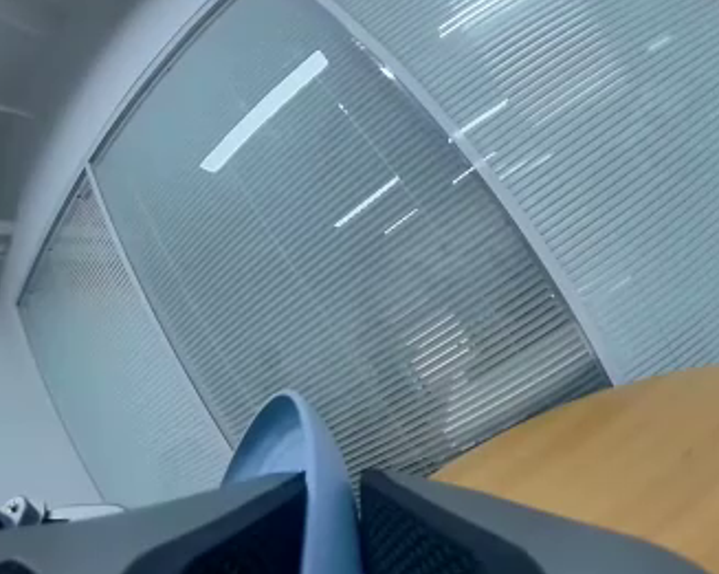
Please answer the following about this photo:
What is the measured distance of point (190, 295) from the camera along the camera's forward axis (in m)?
1.027

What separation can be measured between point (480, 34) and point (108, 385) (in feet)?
5.945

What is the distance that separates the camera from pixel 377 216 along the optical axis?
2.785ft

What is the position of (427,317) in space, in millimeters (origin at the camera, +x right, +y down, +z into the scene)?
(172, 76, 822)

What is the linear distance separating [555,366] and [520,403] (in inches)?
5.04

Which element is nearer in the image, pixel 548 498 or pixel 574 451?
pixel 548 498

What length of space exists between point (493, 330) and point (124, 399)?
139.5 cm

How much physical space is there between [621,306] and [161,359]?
1.410 meters

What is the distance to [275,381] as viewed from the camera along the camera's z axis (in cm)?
94.7

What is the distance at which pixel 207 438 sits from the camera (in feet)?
3.339

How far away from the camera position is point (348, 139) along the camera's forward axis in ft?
2.826

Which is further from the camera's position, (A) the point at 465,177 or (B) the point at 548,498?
(A) the point at 465,177

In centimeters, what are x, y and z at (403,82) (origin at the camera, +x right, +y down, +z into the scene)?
(11.6, -53.5, 79.8)

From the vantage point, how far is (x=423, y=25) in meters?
0.782

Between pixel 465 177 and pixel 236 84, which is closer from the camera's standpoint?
pixel 465 177

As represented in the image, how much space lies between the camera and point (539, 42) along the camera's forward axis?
703 mm

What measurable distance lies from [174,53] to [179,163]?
0.468 metres

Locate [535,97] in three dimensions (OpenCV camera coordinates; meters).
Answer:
(0.434, -0.473, 0.719)

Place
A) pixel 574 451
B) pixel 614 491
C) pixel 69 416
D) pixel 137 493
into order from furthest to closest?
1. pixel 69 416
2. pixel 137 493
3. pixel 574 451
4. pixel 614 491

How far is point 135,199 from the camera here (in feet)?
3.574

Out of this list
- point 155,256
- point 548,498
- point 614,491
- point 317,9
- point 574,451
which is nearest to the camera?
point 614,491

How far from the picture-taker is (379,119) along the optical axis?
0.835 m

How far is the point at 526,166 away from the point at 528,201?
8.7cm
